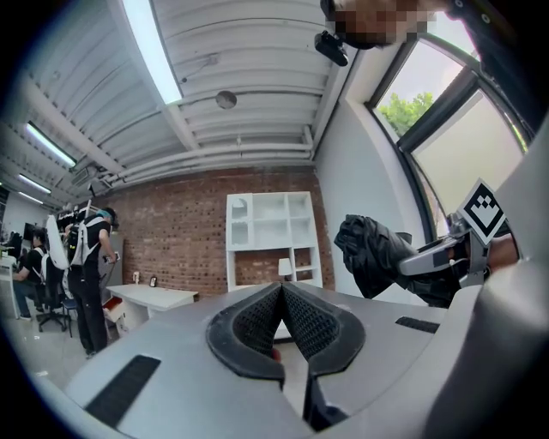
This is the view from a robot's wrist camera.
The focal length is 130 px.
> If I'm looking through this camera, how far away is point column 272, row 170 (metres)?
~1.899 m
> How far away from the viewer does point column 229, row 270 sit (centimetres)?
~125.4 cm
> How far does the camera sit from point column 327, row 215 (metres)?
~1.745 m
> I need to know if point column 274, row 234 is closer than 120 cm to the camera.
no
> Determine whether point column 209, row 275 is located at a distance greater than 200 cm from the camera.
no
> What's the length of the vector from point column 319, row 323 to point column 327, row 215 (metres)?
~1.814 m
